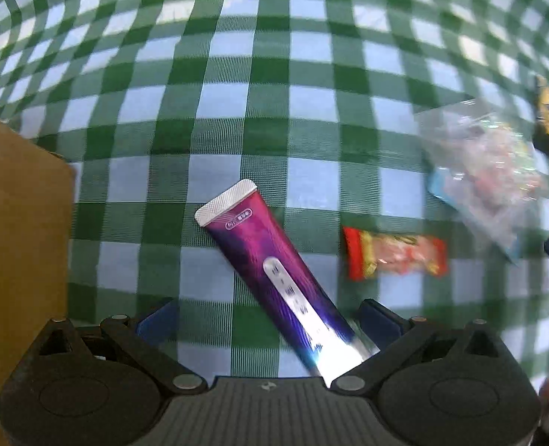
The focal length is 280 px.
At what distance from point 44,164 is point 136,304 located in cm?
11.4

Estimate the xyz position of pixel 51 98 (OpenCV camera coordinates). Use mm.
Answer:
(-216, -124, 184)

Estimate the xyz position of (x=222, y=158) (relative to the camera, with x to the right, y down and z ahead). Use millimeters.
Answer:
(-33, -42, 173)

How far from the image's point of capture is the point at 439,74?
0.638 ft

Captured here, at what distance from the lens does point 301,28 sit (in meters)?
0.20

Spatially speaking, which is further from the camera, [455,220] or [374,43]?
[374,43]

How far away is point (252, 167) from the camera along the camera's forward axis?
6.80 inches

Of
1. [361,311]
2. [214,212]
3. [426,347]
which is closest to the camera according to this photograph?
[426,347]

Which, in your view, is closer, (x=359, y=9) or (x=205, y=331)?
(x=205, y=331)

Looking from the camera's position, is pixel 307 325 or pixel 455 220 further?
pixel 455 220

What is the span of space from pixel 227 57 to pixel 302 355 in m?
0.22

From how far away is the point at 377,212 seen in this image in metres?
0.17

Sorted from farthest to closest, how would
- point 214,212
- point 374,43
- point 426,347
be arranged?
1. point 374,43
2. point 214,212
3. point 426,347

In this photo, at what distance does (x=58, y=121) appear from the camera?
17.9cm

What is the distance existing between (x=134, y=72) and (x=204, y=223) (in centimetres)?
14.9

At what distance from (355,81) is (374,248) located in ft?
0.42

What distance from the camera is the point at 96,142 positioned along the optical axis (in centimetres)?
17.5

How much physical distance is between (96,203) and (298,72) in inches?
6.89

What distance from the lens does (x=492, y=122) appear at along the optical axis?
0.616 ft

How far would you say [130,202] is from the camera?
0.17 metres

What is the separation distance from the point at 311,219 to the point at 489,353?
0.12m

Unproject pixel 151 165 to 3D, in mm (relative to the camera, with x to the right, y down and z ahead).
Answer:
(-83, -39, 172)

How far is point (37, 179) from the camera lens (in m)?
0.13
